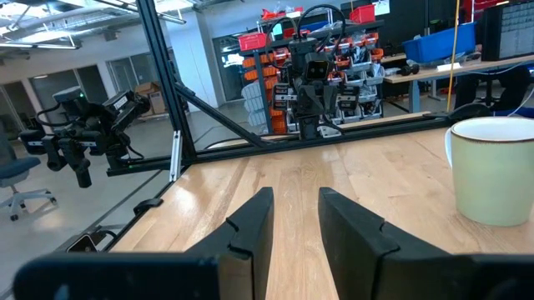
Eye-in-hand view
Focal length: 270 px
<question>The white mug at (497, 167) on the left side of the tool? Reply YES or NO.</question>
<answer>NO</answer>
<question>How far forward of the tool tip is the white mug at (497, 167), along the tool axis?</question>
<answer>About 7.2 in</answer>
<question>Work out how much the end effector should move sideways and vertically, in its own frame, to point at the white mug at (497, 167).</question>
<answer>Right: 9.8 in, then down: 2.7 in</answer>
